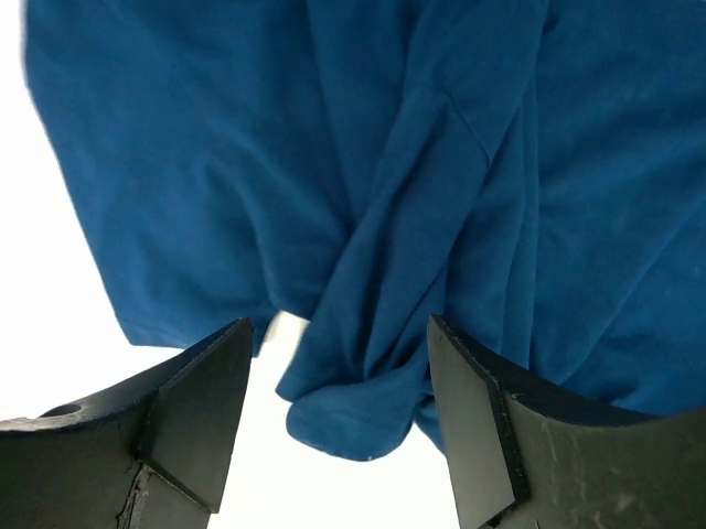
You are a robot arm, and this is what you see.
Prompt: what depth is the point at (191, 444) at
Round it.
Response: 4 inches

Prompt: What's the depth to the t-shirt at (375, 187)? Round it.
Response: 8 inches

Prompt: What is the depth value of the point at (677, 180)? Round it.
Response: 8 inches

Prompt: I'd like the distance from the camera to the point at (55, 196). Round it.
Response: 10 inches

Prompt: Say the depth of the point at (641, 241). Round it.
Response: 8 inches

